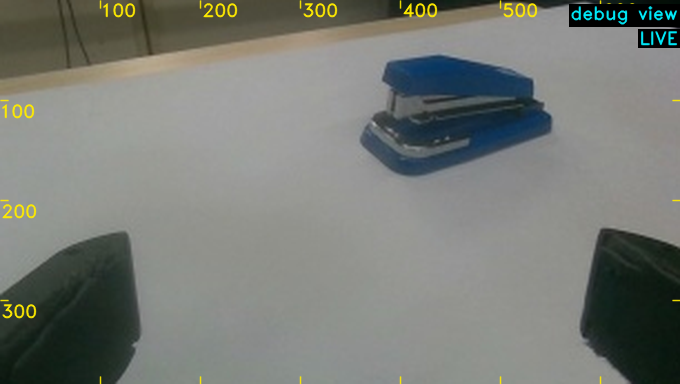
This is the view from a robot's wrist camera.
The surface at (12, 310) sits 6.1 cm from the camera.
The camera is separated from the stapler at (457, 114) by 31.0 cm.
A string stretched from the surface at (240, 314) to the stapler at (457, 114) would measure 18.7 cm.
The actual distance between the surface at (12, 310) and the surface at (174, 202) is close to 20.6 cm.
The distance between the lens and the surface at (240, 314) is 20.1 cm.
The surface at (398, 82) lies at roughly 28.3 cm from the camera.
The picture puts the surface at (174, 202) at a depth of 26.0 cm.
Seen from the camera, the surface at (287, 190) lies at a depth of 27.6 cm.
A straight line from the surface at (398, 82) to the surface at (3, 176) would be 23.7 cm long.
